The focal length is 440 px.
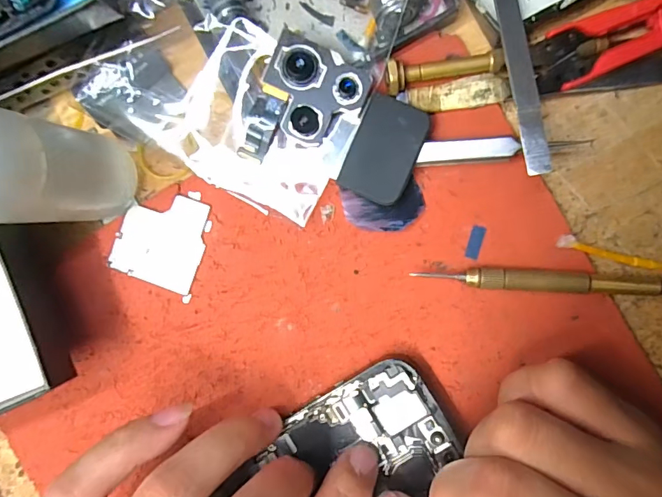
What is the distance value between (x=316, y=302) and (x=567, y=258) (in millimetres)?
107

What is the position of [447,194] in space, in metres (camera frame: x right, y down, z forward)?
(0.049, -0.023, 0.180)

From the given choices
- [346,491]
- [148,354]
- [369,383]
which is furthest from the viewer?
[148,354]

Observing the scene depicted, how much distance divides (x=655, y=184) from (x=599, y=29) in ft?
0.224

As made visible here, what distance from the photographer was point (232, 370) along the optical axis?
0.650 ft

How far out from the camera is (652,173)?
0.172 meters

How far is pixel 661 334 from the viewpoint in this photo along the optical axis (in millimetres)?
175

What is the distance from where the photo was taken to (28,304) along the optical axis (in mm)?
174

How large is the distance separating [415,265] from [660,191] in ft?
0.359

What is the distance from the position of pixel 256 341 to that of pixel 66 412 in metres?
0.089

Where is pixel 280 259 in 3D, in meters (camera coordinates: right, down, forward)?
(-0.021, 0.005, 0.192)

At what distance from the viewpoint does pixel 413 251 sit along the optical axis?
0.183 metres

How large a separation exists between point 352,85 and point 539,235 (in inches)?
3.82

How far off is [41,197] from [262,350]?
0.100 m

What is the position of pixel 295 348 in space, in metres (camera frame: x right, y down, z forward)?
(-0.014, 0.043, 0.193)

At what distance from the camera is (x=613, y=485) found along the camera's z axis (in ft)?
0.403

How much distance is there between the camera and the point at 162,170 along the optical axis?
0.664 feet

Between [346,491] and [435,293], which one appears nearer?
[346,491]

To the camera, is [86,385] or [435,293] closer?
[435,293]

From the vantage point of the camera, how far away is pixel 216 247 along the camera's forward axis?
196 millimetres

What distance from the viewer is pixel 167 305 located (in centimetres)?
20.1

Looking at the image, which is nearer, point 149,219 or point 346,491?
point 346,491

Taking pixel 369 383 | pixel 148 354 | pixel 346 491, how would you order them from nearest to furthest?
pixel 346 491 < pixel 369 383 < pixel 148 354
